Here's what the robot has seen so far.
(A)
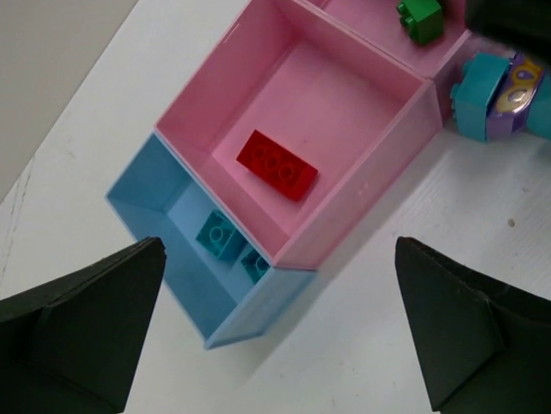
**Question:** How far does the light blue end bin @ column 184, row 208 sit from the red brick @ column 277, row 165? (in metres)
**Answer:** 0.115

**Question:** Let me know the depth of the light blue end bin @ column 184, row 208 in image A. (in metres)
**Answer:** 0.386

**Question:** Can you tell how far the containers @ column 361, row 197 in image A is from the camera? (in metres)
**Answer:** 0.275

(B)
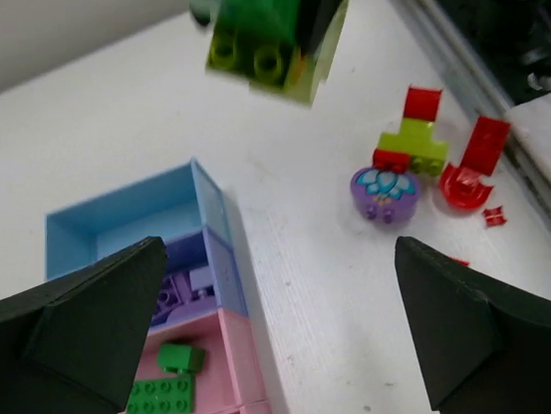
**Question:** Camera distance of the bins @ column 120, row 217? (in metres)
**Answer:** 0.440

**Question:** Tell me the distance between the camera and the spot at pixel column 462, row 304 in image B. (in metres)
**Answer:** 0.089

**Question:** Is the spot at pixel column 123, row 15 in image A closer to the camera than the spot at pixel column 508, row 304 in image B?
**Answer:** No.

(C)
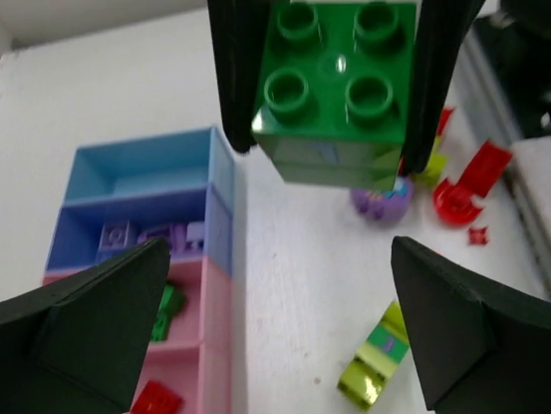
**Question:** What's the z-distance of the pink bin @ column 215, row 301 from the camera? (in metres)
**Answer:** 0.360

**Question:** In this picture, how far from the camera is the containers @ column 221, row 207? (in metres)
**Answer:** 0.410

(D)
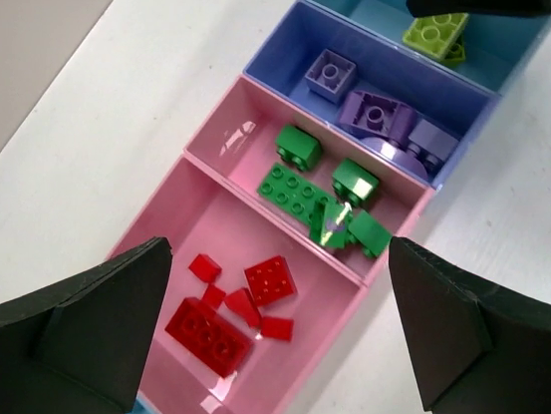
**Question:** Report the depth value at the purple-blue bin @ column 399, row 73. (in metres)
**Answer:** 0.291

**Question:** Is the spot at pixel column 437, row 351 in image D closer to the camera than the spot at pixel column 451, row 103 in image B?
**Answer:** Yes.

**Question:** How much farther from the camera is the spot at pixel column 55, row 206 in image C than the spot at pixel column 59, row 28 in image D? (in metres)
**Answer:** 0.094

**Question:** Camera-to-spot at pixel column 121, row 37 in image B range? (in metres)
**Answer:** 0.636

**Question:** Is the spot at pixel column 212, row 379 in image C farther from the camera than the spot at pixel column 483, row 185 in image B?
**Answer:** No.

